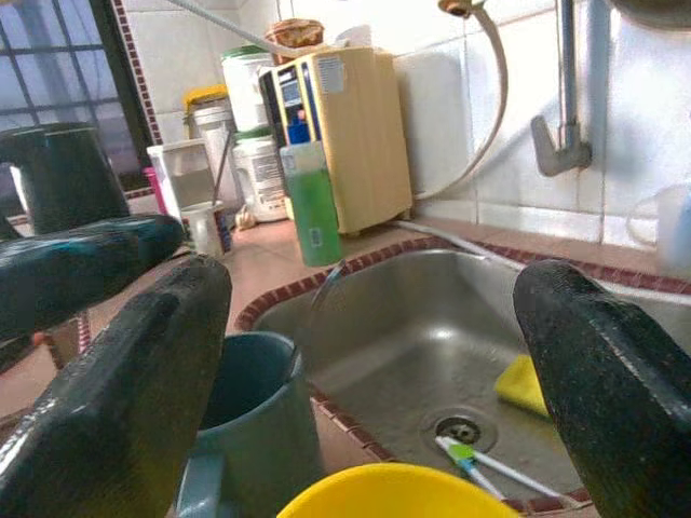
### Compute the depth of the spot at (209, 376) in camera coordinates.
Options: 8.8 cm | 17.6 cm | 35.4 cm
8.8 cm

### In the actual world, the spot at (637, 281) is how far from the spot at (341, 461)?
Options: 34.5 cm | 73.7 cm | 16.2 cm
34.5 cm

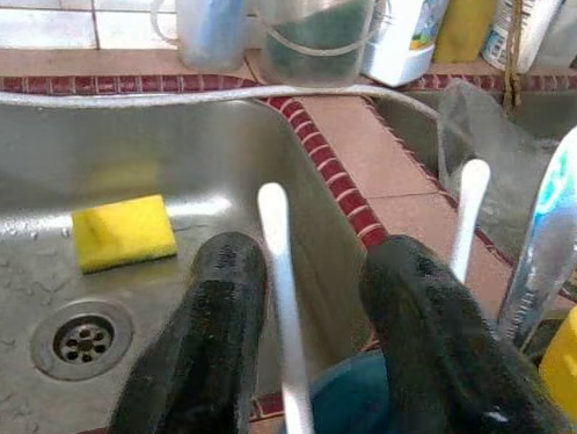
### Compute the depth of the thin white utensil handle at (284, 297) in camera coordinates.
Options: 9.9 cm | 19.2 cm
9.9 cm

### In the actual world, the yellow sponge at (123, 231) is how far from the spot at (426, 127)?
Options: 33.1 cm | 63.3 cm | 120.9 cm | 17.3 cm
33.1 cm

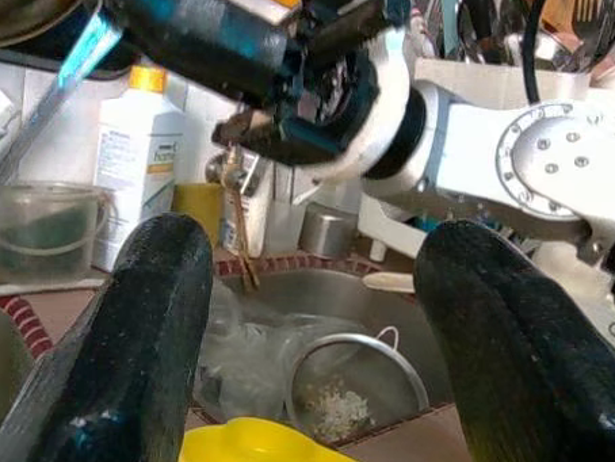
### Compute the depth of the spot at (553, 164) in camera coordinates.
Options: 23.4 cm | 40.4 cm | 69.7 cm | 120.3 cm
23.4 cm

### In the actual world, the spot at (91, 199) is how far from the spot at (320, 213)?
Options: 36.7 cm | 20.7 cm
36.7 cm

